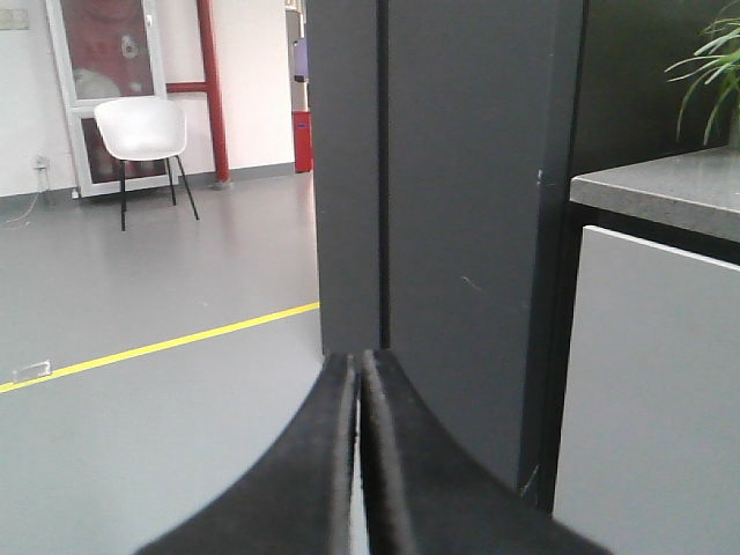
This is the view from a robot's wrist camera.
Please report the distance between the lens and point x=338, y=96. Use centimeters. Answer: 149.2 centimeters
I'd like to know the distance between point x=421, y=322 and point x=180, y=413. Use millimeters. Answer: 821 millimeters
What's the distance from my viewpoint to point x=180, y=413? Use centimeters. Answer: 170.8 centimeters
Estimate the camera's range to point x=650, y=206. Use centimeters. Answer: 80.4 centimeters
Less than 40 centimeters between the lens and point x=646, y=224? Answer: No
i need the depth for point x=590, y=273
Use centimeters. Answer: 90.0 centimeters
